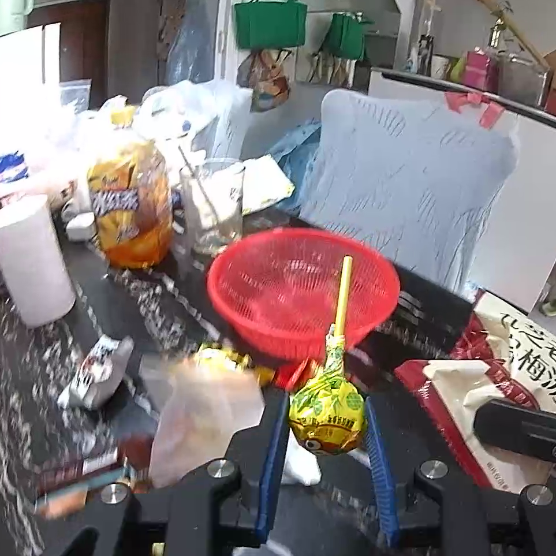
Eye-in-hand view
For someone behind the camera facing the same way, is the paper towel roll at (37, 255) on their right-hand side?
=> no
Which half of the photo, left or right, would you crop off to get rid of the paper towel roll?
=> left
